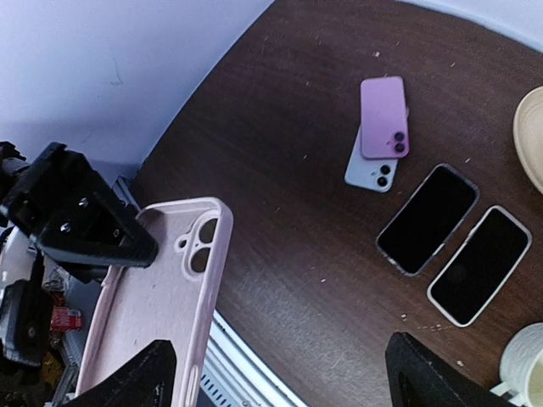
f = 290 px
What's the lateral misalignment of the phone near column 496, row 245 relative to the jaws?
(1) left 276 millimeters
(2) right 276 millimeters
2
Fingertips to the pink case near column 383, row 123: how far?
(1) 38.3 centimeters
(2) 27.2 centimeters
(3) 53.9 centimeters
1
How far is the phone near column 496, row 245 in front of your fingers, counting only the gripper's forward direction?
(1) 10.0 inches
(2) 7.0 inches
2
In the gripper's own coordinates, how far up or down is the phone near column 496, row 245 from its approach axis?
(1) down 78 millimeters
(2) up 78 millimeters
1
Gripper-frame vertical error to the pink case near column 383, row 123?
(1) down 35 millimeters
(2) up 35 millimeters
2
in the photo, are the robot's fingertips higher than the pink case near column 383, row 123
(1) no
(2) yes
1
